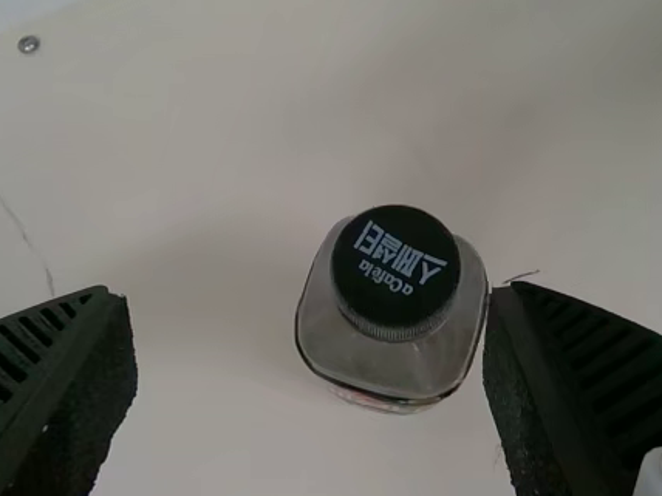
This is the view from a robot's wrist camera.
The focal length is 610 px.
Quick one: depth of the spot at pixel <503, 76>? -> 384 mm
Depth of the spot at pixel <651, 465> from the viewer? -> 67 mm
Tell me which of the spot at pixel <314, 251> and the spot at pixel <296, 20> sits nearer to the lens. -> The spot at pixel <314, 251>
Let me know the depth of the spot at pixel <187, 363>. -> 340 mm
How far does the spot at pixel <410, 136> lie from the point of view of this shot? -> 375 mm
